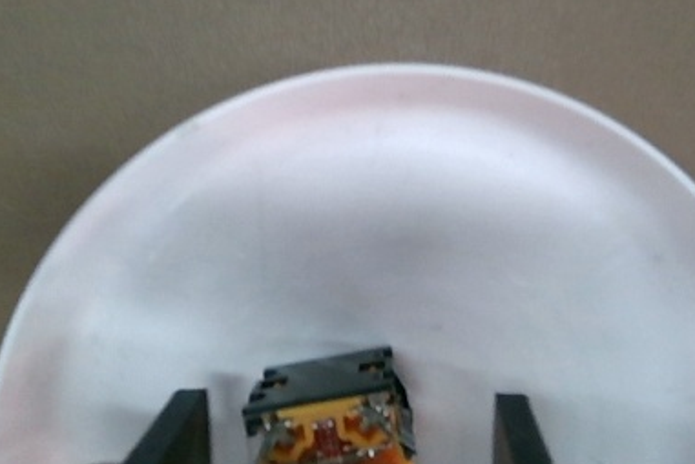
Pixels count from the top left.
By my estimate, the pink plate at (579, 225) is 16.7 centimeters from the camera.
The horizontal and vertical correction to target the pink plate at (579, 225) is 5.3 centimeters right and 4.6 centimeters up.
The off-center distance of the orange switch at (342, 463) from the gripper centerline is 0.2 centimeters left.
